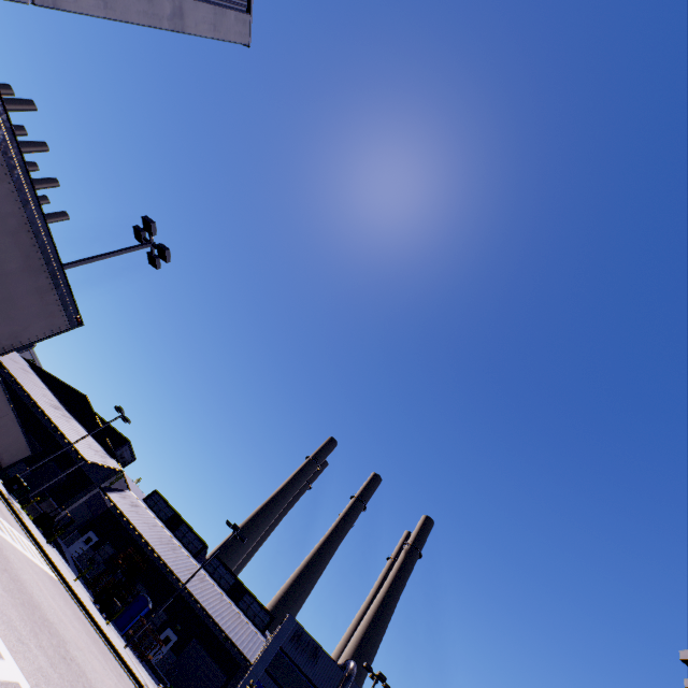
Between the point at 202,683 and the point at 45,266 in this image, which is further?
the point at 202,683

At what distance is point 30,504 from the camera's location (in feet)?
91.8

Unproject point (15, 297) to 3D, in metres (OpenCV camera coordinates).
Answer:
(-5.37, -0.77, 5.63)

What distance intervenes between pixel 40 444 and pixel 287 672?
118 ft

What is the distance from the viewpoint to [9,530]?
18328mm

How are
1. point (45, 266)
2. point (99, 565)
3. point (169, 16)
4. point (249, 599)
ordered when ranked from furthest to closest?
point (249, 599), point (99, 565), point (169, 16), point (45, 266)

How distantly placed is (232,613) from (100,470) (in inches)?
853

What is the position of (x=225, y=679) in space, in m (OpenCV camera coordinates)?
(-11.95, 33.78, 34.59)

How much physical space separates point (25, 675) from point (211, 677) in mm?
37965

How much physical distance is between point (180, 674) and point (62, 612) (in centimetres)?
2739

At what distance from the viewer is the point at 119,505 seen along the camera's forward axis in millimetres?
37812

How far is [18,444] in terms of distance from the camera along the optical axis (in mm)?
36719

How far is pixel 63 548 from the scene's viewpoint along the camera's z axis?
112 ft

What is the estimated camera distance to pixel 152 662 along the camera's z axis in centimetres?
3203

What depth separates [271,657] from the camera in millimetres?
30891

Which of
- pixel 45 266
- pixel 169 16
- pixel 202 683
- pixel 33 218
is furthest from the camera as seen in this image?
pixel 202 683

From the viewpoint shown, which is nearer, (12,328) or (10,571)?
(12,328)

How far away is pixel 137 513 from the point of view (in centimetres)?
3966

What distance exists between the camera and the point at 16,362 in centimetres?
4306

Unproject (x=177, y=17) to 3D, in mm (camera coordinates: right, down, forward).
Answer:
(-5673, -11144, 11750)

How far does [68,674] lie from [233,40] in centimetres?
2253

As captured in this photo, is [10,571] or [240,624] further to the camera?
[240,624]

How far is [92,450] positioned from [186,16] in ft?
135
